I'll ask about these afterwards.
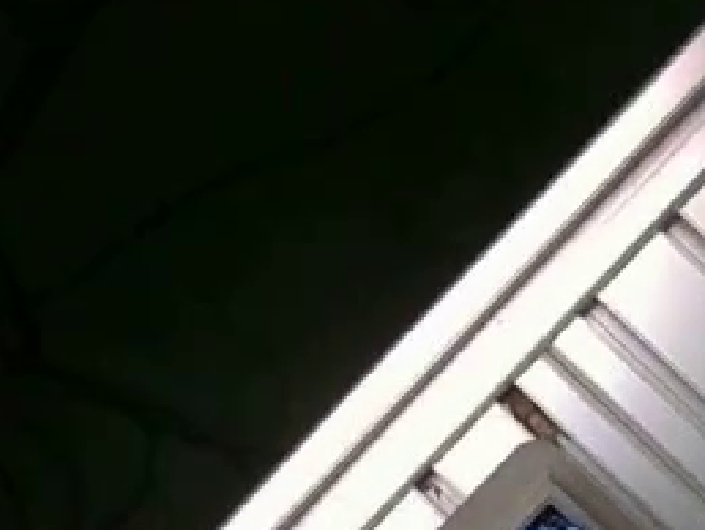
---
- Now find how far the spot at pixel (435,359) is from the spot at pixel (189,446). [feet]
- 3.0ft
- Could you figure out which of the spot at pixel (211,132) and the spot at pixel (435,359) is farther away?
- the spot at pixel (211,132)
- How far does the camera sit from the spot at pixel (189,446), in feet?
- 4.0ft
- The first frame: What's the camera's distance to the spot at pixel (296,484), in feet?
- 1.2ft
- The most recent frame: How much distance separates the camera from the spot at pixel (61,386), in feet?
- 4.1ft
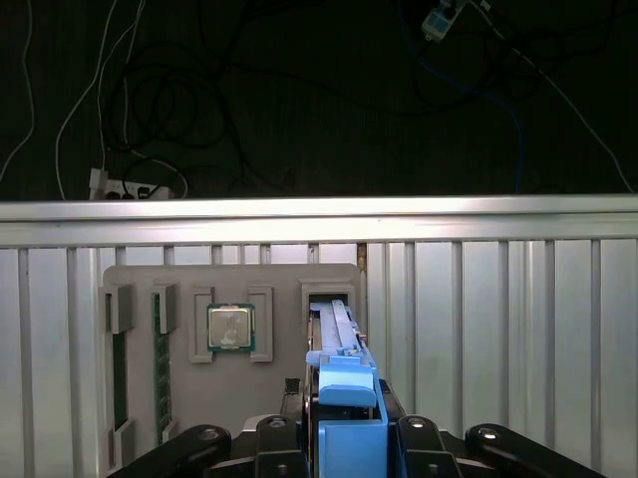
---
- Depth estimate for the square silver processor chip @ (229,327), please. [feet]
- 1.0ft
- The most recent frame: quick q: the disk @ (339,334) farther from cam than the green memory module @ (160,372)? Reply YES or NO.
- NO
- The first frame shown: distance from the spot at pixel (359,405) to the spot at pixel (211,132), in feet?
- 3.1ft
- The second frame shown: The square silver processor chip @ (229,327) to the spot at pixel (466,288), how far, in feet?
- 0.6ft
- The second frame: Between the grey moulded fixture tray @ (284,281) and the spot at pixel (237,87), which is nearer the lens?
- the grey moulded fixture tray @ (284,281)
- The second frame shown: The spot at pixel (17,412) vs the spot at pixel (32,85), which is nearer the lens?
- the spot at pixel (17,412)
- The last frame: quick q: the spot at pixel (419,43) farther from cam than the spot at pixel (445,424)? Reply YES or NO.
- YES
